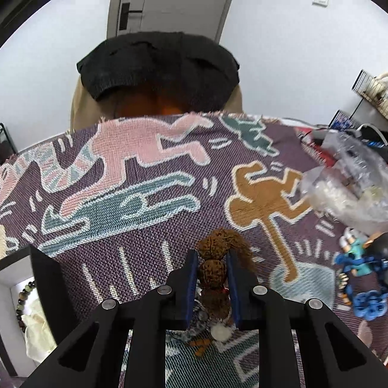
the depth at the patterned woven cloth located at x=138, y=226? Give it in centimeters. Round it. 20
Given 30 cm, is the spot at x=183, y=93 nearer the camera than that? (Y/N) N.
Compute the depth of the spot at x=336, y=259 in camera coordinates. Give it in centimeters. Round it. 20
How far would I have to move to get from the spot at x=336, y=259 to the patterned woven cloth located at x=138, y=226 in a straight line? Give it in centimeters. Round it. 29
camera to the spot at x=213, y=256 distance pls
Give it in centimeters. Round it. 12
